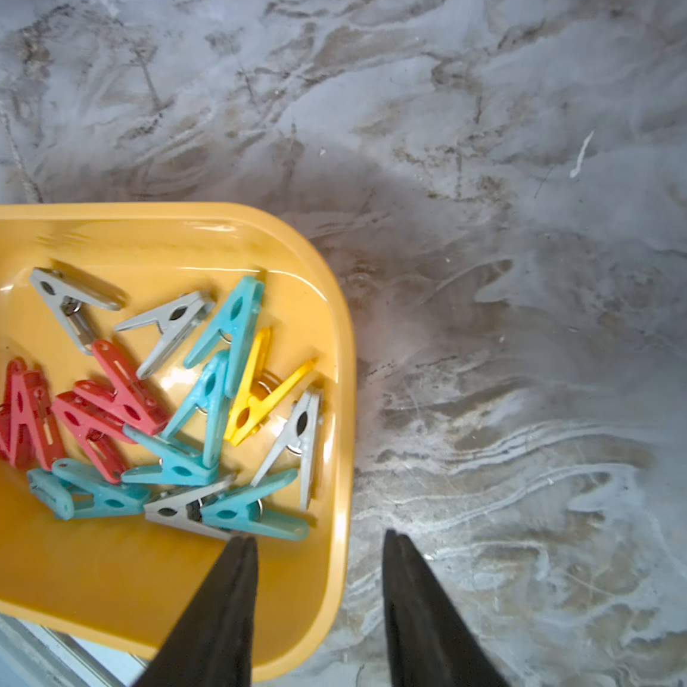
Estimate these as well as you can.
**To bring the grey clothespin at (180,316) within the gripper's grasp, should the gripper travel toward the camera image's right side?**
No

**To group a napkin with the grey clothespin at (180,316), which side of the photo, right or left, should it be placed on?**
Left

